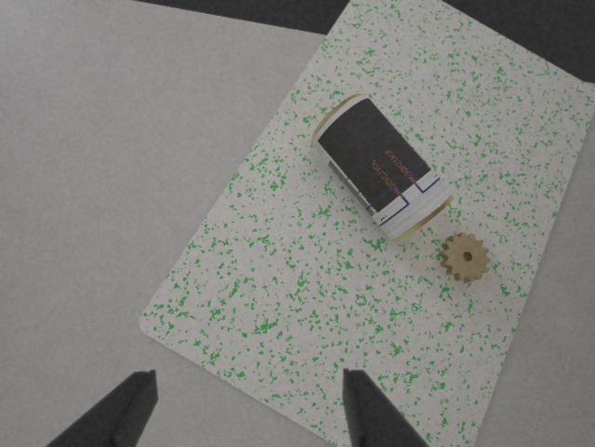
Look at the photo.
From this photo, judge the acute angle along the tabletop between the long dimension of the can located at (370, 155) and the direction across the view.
51°
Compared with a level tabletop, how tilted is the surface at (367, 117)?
7°
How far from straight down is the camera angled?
16°
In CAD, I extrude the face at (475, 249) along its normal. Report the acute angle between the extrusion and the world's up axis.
1°
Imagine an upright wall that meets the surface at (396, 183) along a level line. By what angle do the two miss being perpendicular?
26°
